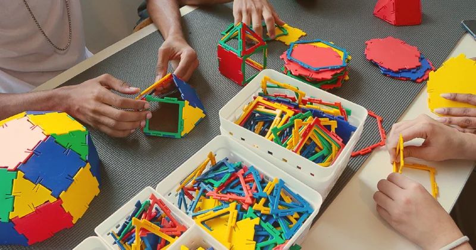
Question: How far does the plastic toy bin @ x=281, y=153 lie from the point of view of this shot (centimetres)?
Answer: roughly 75.1 cm

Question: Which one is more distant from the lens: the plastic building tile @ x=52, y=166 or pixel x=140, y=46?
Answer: pixel x=140, y=46

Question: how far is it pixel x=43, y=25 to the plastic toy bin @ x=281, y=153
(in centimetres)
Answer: roughly 70.1 cm

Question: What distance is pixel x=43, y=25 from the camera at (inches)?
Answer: roughly 44.0 in

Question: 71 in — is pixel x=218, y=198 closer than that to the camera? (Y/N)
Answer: Y

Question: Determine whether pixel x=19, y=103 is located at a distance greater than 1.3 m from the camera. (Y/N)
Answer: N

